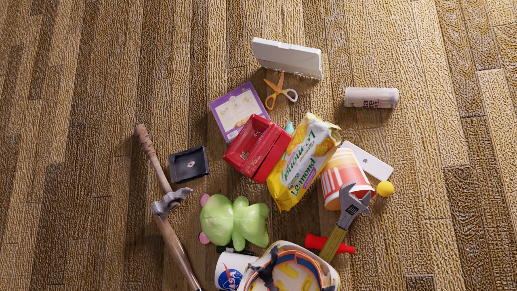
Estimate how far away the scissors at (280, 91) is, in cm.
108.9
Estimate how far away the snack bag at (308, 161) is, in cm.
92.7
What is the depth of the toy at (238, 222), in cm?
96.6
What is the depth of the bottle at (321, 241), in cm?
91.7
